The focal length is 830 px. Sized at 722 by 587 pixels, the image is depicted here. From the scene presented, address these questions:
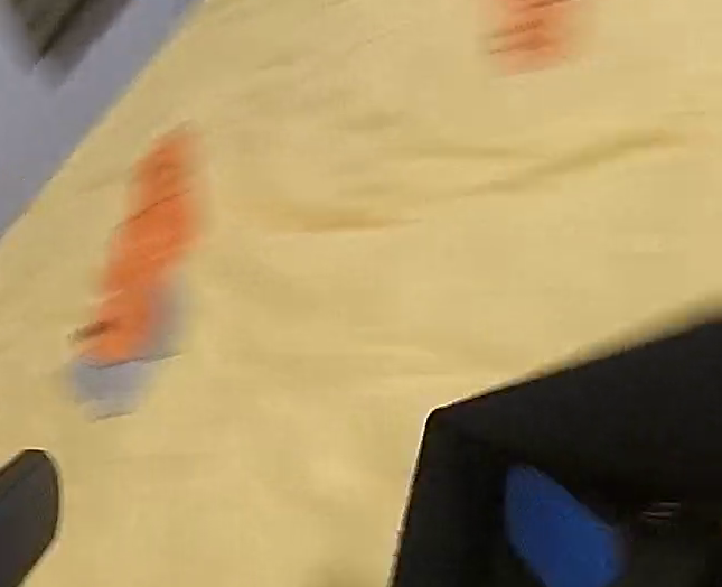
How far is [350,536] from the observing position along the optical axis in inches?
9.79

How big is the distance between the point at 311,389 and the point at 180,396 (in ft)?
0.29

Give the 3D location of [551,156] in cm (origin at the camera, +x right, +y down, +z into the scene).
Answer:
(6.4, -4.5, 27.3)

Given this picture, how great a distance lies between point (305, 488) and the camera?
275 millimetres

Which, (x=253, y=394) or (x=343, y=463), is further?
(x=253, y=394)

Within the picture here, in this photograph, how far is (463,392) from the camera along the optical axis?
0.25m

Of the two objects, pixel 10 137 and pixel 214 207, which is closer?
pixel 214 207

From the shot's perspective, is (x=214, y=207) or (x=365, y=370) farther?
(x=214, y=207)

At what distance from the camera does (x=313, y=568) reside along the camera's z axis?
0.25m

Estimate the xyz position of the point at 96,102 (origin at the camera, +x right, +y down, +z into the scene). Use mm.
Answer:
(-438, -319, 1327)

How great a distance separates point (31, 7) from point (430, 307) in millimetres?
1138

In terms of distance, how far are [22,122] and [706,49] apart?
4.261ft

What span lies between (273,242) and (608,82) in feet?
0.55

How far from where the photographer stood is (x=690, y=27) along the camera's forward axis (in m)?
0.25

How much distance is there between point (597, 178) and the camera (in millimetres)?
252

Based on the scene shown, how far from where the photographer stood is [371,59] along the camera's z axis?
1.310 ft

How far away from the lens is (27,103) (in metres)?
1.31

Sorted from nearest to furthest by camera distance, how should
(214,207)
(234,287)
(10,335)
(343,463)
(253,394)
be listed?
(343,463) → (253,394) → (234,287) → (214,207) → (10,335)

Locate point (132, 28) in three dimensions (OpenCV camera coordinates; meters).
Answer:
(-0.363, -0.427, 1.267)

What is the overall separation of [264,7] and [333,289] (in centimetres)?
30.7

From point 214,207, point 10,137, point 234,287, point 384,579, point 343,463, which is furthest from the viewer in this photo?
point 10,137

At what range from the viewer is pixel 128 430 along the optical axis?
0.38 metres

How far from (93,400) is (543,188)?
0.875 feet
